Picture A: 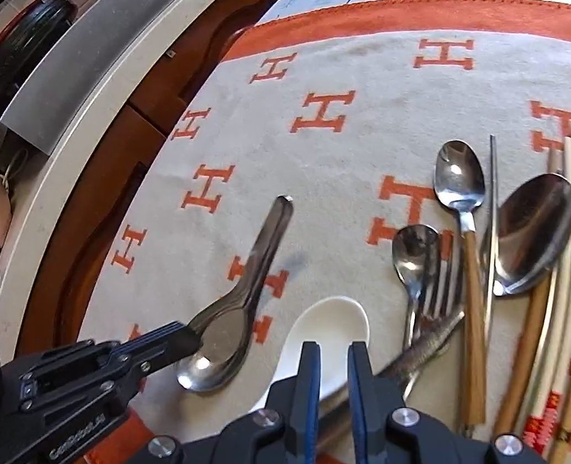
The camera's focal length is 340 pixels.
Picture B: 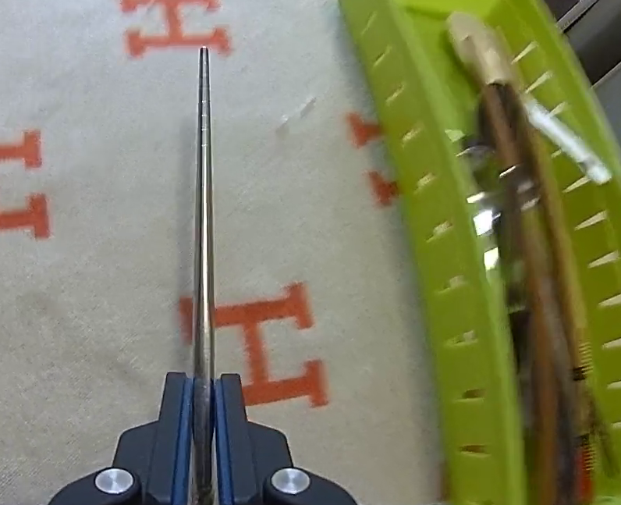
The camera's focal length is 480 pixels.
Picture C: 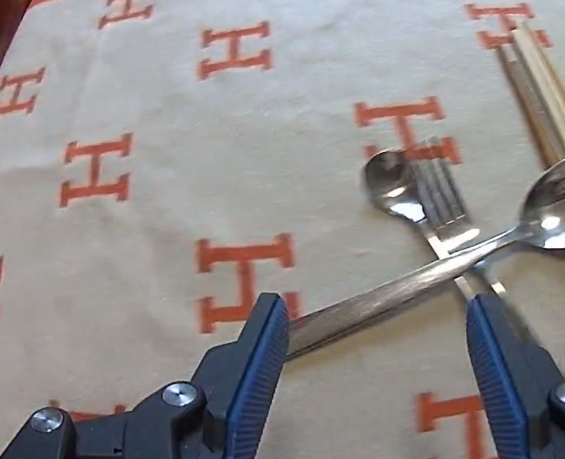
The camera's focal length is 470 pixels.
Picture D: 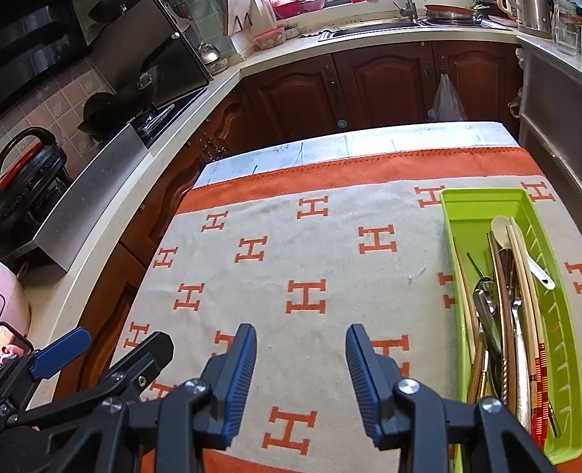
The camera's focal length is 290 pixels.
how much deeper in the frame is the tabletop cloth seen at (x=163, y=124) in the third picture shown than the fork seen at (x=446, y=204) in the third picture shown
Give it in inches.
2.0 in
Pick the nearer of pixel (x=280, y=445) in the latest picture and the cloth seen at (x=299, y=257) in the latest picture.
pixel (x=280, y=445) in the latest picture
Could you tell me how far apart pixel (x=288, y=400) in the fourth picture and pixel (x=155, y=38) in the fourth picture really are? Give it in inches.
44.8 in
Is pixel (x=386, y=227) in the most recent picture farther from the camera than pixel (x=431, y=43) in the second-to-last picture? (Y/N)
Y
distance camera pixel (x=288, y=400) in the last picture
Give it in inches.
9.8 in
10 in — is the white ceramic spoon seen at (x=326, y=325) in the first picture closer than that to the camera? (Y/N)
Y
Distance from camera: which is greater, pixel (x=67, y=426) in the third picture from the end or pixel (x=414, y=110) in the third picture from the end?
pixel (x=414, y=110) in the third picture from the end
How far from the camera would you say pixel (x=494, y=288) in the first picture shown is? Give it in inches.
5.0 in
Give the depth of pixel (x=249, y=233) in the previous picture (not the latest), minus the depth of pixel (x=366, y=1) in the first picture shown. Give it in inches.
-3.8 in
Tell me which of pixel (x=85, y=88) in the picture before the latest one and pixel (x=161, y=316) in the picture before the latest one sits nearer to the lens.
pixel (x=161, y=316) in the picture before the latest one
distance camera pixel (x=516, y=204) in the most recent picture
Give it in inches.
10.9 in
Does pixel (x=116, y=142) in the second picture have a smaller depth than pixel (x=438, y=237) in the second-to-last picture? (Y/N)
Y
